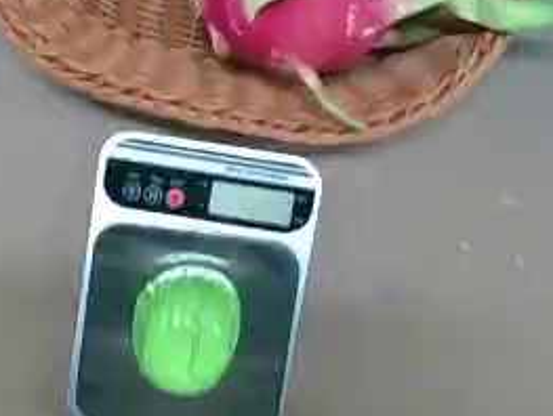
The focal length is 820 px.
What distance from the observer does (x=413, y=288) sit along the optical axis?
0.578 m

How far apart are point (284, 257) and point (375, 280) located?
0.235ft

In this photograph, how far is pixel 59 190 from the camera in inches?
21.46

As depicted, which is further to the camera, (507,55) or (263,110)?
(507,55)

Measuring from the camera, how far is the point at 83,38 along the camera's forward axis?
0.507m

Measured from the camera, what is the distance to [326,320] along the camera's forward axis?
0.574 metres

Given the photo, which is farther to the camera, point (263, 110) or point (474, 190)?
point (474, 190)

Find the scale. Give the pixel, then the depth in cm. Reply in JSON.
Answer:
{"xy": [209, 196], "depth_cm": 53.8}

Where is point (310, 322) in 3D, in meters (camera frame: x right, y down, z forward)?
(0.022, 0.080, 0.573)

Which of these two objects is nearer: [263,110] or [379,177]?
[263,110]

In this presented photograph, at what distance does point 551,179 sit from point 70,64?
0.331 metres

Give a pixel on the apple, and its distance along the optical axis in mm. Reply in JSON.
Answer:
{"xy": [186, 324], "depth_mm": 463}

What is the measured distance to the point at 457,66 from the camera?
1.659 ft

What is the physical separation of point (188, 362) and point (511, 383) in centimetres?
25.5

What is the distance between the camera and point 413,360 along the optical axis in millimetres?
584

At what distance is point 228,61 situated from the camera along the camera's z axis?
0.532 metres

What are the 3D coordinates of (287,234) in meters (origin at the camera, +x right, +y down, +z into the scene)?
(0.006, 0.018, 0.545)

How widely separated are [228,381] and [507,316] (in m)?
0.200

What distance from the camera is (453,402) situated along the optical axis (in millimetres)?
590
